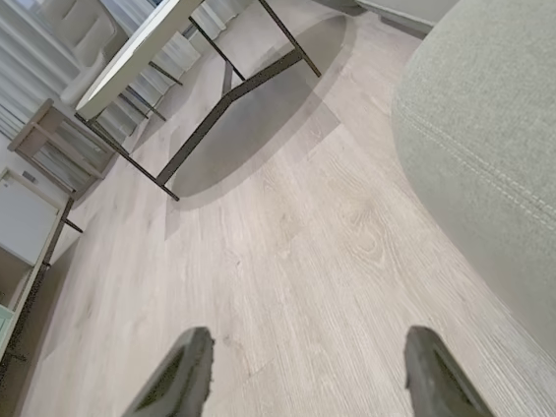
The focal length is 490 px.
Depth-wise, of the point at 414,244 and the table at 168,17, the nearer is the point at 414,244.
In terms of distance to the camera, between the point at 167,119 and the point at 48,40 the larger belongs to the point at 48,40.
The camera sees the point at 252,323 at a depth of 1.01 m.
The real-world distance between the table at 168,17 and the point at 414,244 is approximately 1.22 m.
The point at 291,27 is at a depth of 2.32 m.
